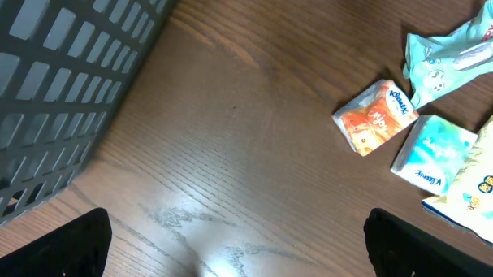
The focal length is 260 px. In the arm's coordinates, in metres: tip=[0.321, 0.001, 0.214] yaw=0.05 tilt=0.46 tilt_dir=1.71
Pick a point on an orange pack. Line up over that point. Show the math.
Orange pack: at (378, 114)
Where the gripper would land: (242, 158)
Offset right in the picture: about 0.142 m
Offset up in the picture: about 0.052 m
Picture right, in the arm's axes = (cos(yaw), sin(yaw)) = (cos(0.05), sin(0.05)) = (0.999, 0.050)
Picture up, in the arm's axes = (-sin(yaw), cos(yaw)) = (-0.050, 0.999)
Move = offset right * picture right + offset up * picture up = 0.142 * (0.999, 0.050) + 0.052 * (-0.050, 0.999) = (0.139, 0.059) m
Goal = tip + move = (0.321, 0.001) + (0.139, 0.059) = (0.460, 0.060) m
Distance to move = sqrt(0.139^2 + 0.059^2) = 0.151 m
Lined up to begin with (within 0.02 m)? 0.151 >= 0.02, so no
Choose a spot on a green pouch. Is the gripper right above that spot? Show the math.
Green pouch: at (448, 58)
Where the gripper would land: (242, 158)
Offset right in the picture: about 0.208 m
Offset up in the picture: about 0.108 m
Picture right, in the arm's axes = (cos(yaw), sin(yaw)) = (cos(0.05), sin(0.05)) = (0.999, 0.050)
Picture up, in the arm's axes = (-sin(yaw), cos(yaw)) = (-0.050, 0.999)
Move = offset right * picture right + offset up * picture up = 0.208 * (0.999, 0.050) + 0.108 * (-0.050, 0.999) = (0.202, 0.118) m
Goal = tip + move = (0.321, 0.001) + (0.202, 0.118) = (0.523, 0.119) m
Distance to move = sqrt(0.202^2 + 0.118^2) = 0.234 m
Lined up (within 0.02 m)? 0.234 >= 0.02, so no
